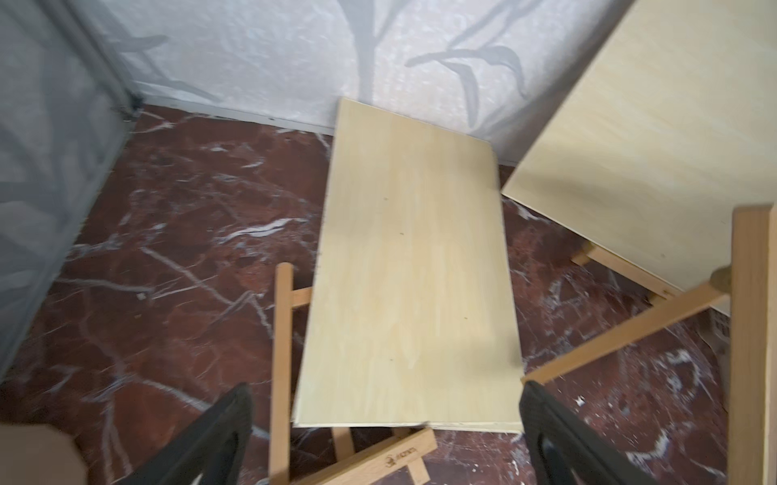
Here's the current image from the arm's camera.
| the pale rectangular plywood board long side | 17.6 inches. |
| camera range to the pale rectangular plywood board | 14.9 inches. |
